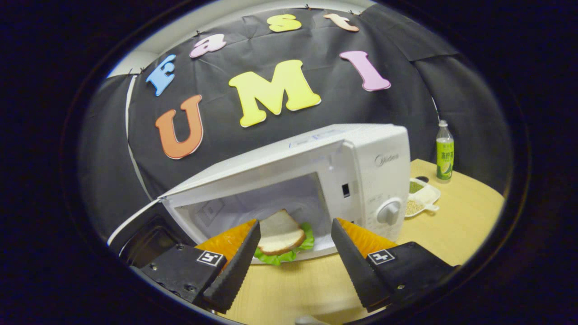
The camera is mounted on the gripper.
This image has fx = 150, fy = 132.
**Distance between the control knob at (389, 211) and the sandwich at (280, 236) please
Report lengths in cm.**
21.0 centimeters

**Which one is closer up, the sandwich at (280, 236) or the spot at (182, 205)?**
The spot at (182, 205)

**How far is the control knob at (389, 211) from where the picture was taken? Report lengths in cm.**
15.4 centimeters

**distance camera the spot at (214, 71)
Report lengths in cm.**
49.8 centimeters

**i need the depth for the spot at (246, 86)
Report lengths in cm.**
53.2 centimeters

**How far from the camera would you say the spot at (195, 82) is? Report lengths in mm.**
497 millimeters

